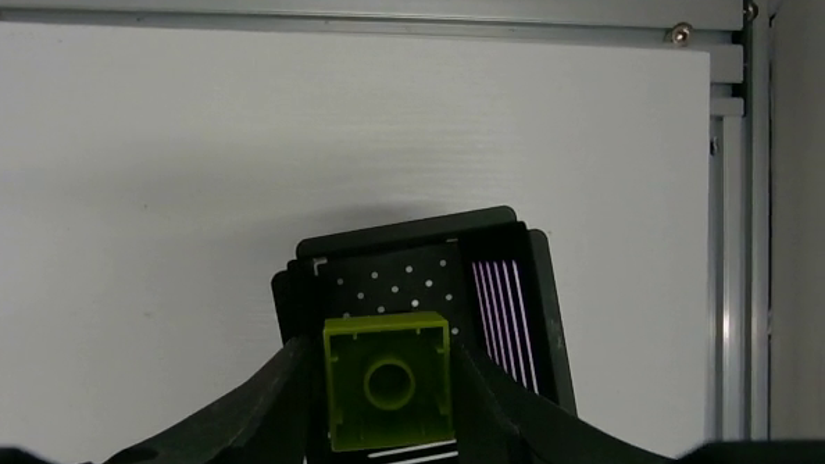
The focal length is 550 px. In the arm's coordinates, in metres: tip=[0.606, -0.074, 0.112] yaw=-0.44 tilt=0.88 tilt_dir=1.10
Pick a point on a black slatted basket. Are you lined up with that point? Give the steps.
Black slatted basket: pixel (506, 302)
Going straight down, the gripper lands at: (380, 345)
Error right in the image: about 0.047 m
Error up in the image: about 0.010 m
Image right, in the arm's axes = (cos(yaw), sin(yaw)) = (cos(-0.44), sin(-0.44)) = (0.905, -0.426)
Image up, in the arm's axes = (-sin(yaw), cos(yaw)) = (0.426, 0.905)
Move = error right * image right + error up * image up = 0.047 * (0.905, -0.426) + 0.010 * (0.426, 0.905) = (0.047, -0.011) m
New position = tip + move = (0.606, -0.074) + (0.047, -0.011) = (0.653, -0.085) m
Distance to move = sqrt(0.047^2 + (-0.011)^2) = 0.048 m
Lined up (within 0.02 m)? 0.048 >= 0.02, so no
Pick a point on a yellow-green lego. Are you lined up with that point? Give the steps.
Yellow-green lego: pixel (386, 382)
Going straight down, the gripper lands at: (380, 345)
Error right in the image: about 0.002 m
Error up in the image: about -0.008 m
Image right, in the arm's axes = (cos(yaw), sin(yaw)) = (cos(-0.44), sin(-0.44)) = (0.905, -0.426)
Image up, in the arm's axes = (-sin(yaw), cos(yaw)) = (0.426, 0.905)
Move = error right * image right + error up * image up = 0.002 * (0.905, -0.426) + (-0.008) * (0.426, 0.905) = (-0.002, -0.008) m
New position = tip + move = (0.606, -0.074) + (-0.002, -0.008) = (0.604, -0.082) m
Distance to move = sqrt((-0.002)^2 + (-0.008)^2) = 0.008 m
Lined up (within 0.02 m)? 0.008 < 0.02, so yes
